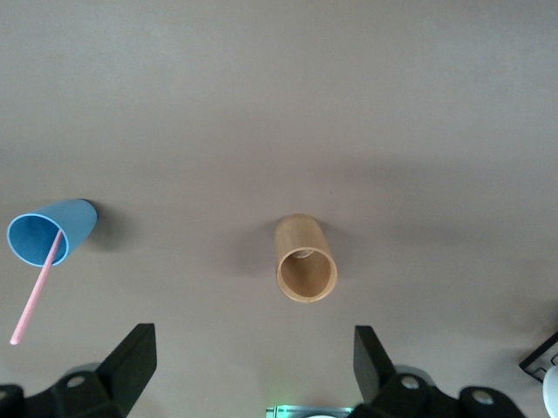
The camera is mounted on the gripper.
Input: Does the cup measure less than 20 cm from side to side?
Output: Yes.
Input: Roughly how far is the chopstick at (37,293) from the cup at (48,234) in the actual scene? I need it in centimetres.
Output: Just about 9.9 cm.
